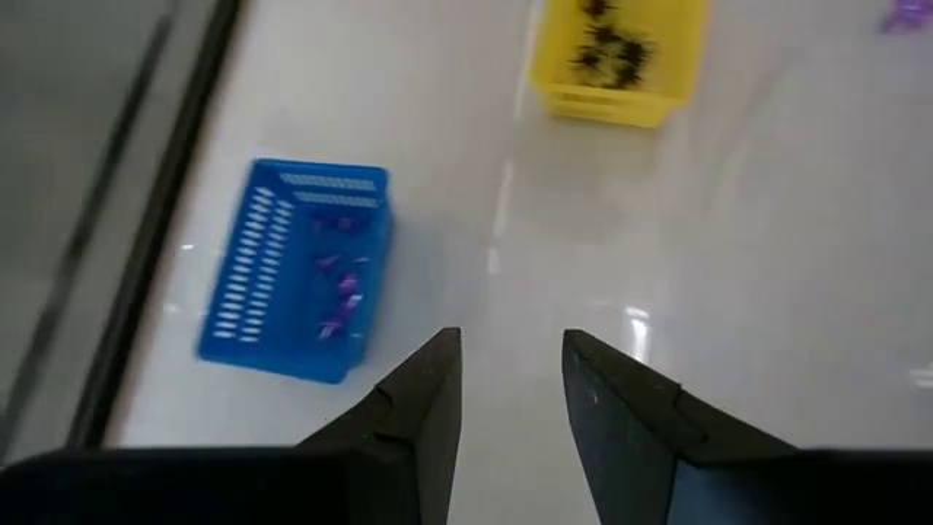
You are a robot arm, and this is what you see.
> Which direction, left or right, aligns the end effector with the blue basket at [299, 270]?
left
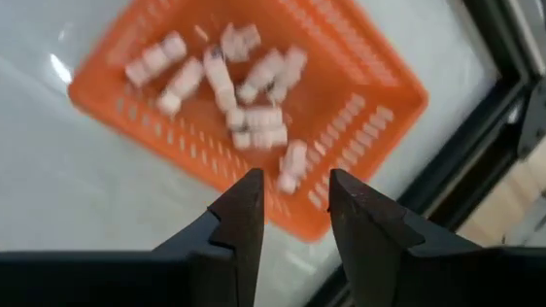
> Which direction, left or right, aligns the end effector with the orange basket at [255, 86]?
left
